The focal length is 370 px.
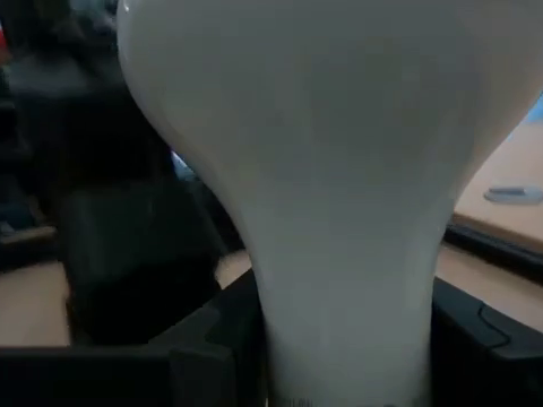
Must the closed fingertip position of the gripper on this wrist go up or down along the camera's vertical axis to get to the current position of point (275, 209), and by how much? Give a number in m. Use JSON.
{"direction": "up", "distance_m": 0.018}

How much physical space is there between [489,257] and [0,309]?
18.16 inches

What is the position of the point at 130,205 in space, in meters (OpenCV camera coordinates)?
(-0.052, 0.001, 0.139)

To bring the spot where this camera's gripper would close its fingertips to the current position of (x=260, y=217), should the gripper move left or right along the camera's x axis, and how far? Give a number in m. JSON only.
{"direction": "left", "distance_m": 0.020}

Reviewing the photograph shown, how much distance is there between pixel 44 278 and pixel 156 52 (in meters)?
0.450

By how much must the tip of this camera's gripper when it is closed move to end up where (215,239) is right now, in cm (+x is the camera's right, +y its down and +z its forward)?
(-4.0, -0.5, 3.9)

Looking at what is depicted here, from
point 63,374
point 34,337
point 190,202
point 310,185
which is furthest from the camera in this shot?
point 34,337

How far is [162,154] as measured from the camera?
159mm

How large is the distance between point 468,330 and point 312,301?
2.8cm

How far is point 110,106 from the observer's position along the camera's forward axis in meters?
0.151

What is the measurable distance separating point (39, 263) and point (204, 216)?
0.421m

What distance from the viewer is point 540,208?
0.404 m

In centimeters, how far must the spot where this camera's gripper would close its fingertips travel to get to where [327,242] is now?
5.0

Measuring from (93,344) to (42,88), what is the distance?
0.102m

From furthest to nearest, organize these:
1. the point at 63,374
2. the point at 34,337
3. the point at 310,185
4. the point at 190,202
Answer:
the point at 34,337 → the point at 190,202 → the point at 310,185 → the point at 63,374

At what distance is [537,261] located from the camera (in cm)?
27.3

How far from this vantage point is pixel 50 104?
0.149m

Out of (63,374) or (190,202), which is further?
(190,202)

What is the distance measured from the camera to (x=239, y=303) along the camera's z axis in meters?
0.074

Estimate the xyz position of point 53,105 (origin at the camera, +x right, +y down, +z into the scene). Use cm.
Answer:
(-8.5, -3.8, 14.9)

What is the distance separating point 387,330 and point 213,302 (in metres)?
0.035

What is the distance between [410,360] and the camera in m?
0.066

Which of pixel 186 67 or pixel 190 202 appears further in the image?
pixel 190 202

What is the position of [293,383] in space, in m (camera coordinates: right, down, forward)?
(0.004, 0.034, 0.069)

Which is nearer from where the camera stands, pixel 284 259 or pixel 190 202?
pixel 284 259

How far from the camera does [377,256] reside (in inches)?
2.39

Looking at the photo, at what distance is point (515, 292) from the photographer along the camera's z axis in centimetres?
26.9
